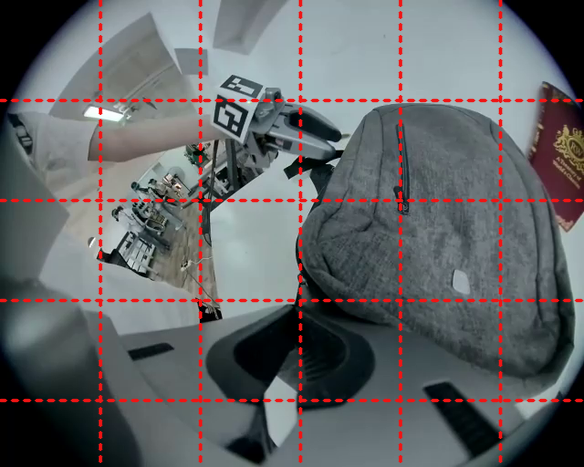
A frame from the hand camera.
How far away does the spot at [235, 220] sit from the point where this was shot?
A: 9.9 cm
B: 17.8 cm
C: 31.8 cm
C

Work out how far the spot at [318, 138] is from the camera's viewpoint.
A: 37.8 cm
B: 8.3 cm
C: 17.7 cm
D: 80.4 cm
C

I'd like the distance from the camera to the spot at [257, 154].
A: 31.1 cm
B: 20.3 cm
B

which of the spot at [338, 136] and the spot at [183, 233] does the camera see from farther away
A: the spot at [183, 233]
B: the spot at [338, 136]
A

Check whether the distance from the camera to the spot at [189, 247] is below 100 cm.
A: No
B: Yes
A

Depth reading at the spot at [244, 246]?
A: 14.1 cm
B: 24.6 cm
B

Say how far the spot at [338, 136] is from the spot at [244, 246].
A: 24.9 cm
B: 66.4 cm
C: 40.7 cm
A

